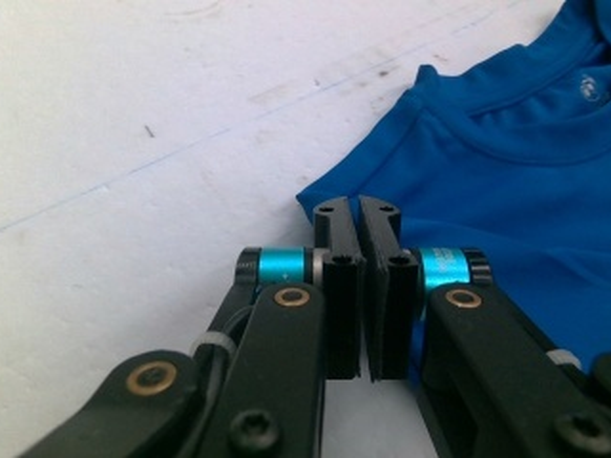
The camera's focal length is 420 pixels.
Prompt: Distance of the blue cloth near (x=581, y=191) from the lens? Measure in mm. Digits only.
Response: 149

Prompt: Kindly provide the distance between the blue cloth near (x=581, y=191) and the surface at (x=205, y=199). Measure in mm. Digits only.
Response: 134

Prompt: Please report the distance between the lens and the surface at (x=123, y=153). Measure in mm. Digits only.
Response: 131

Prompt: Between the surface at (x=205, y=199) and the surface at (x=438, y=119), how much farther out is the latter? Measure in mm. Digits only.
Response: 25

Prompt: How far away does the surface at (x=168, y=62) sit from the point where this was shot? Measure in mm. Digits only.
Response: 154

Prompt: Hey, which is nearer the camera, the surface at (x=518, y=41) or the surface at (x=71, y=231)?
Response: surface at (x=71, y=231)

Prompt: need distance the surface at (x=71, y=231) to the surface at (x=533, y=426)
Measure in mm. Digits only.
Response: 115

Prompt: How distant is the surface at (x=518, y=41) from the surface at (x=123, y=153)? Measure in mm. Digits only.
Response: 189

